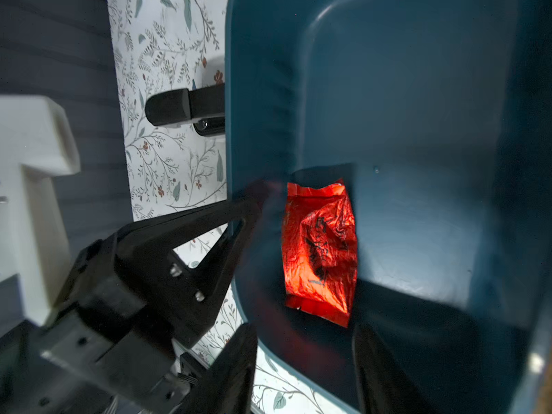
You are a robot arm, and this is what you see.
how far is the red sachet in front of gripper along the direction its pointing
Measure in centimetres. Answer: 7.2
